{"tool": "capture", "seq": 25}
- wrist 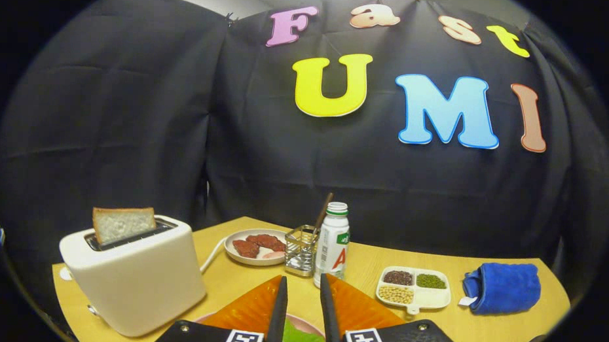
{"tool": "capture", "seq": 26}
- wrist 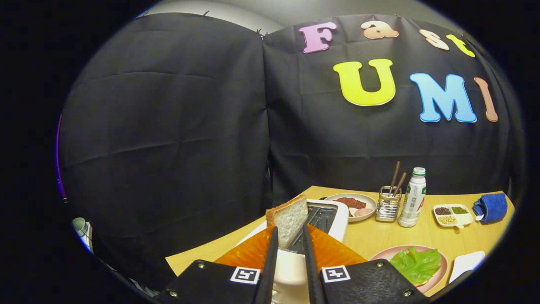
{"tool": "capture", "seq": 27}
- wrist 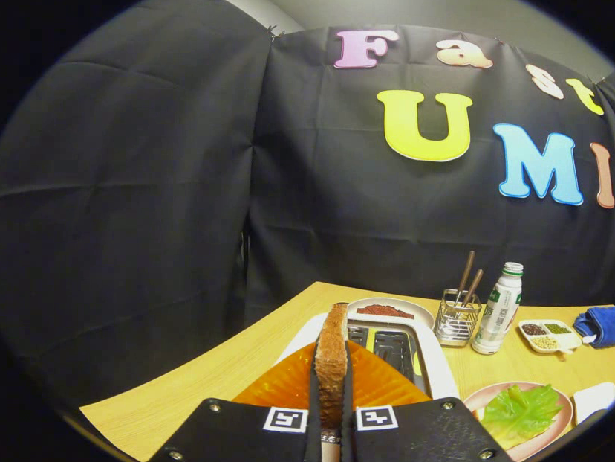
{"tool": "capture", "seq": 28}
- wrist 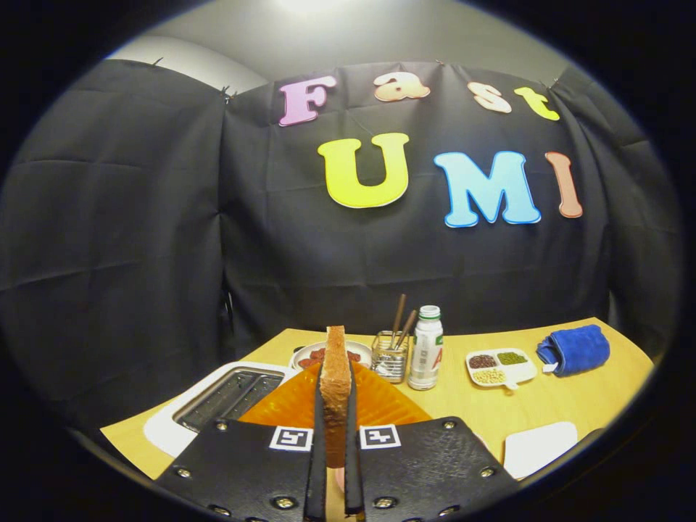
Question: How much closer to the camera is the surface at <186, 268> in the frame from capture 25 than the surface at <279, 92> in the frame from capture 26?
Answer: 25.9 inches

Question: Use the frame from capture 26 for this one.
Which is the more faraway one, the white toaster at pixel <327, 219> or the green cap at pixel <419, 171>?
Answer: The green cap

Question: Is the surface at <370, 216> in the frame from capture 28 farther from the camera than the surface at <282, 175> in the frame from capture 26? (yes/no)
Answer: No

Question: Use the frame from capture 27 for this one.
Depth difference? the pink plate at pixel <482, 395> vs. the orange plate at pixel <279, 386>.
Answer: 3.8 inches

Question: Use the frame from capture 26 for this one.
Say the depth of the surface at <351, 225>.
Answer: 15.2 inches

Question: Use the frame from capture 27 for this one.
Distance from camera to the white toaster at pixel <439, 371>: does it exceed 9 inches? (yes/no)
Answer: No

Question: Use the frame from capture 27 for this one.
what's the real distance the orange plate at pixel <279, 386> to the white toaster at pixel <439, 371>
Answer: 4.2 inches

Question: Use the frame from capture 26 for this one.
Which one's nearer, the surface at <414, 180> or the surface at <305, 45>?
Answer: The surface at <414, 180>

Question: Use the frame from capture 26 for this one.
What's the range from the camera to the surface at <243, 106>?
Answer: 34.4 inches

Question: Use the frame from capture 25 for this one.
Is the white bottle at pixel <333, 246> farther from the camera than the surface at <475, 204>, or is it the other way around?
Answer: The surface at <475, 204>

